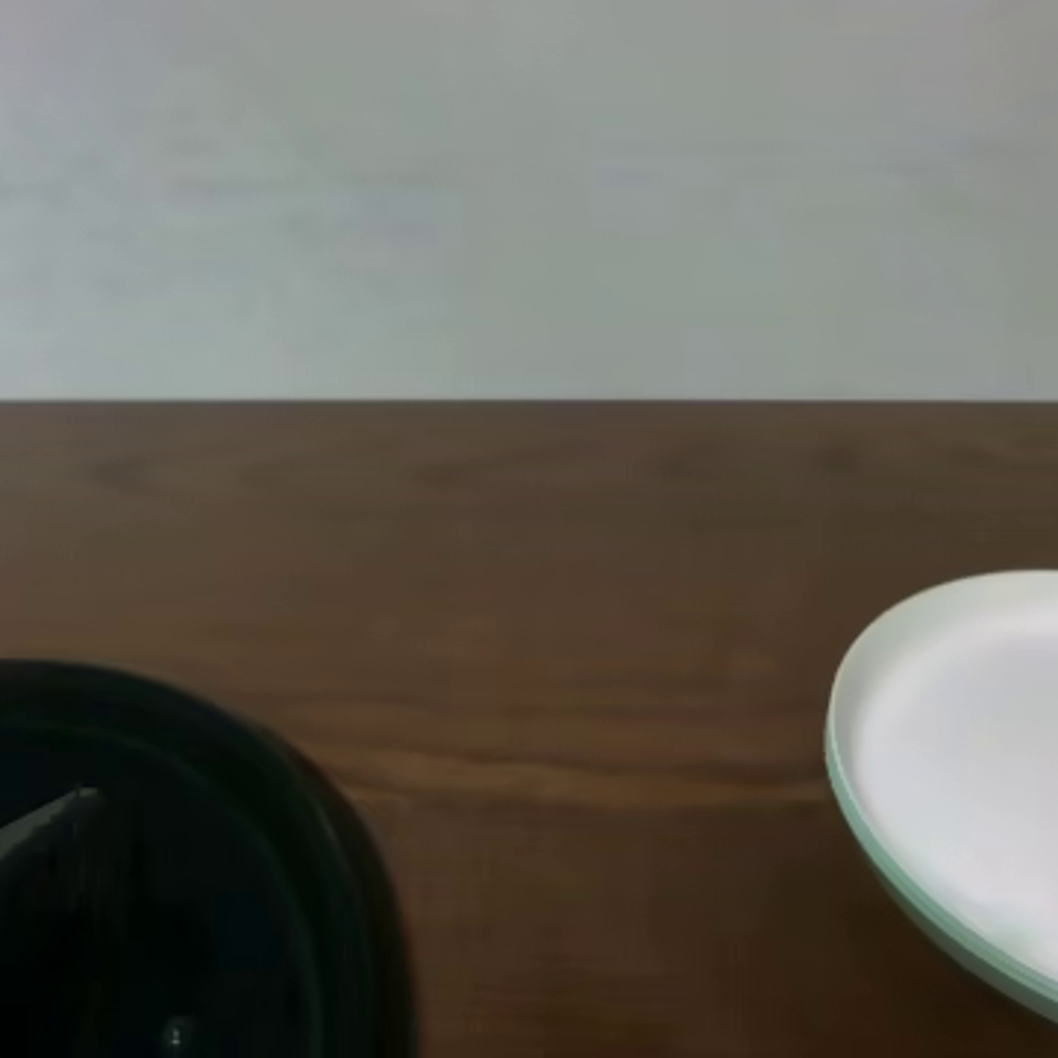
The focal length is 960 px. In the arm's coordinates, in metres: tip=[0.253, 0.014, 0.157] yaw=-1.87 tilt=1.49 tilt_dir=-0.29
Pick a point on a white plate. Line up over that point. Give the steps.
White plate: pixel (1038, 686)
Going straight down, the gripper lands: below the picture
Error right in the picture ~ 0.160 m
Error up in the picture ~ 0.218 m
Picture right, in the arm's axes = (cos(yaw), sin(yaw)) = (cos(-1.87), sin(-1.87)) = (-0.295, -0.956)
Picture up, in the arm's axes = (-sin(yaw), cos(yaw)) = (0.956, -0.295)
Move = error right * picture right + error up * picture up = 0.160 * (-0.295, -0.956) + 0.218 * (0.956, -0.295) = (0.161, -0.217) m
New position = tip + move = (0.253, 0.014) + (0.161, -0.217) = (0.414, -0.203) m
Length of the move = sqrt(0.161**2 + (-0.217)**2) = 0.270 m
Already lined up (within 0.02 m)? 0.270 >= 0.02, so no
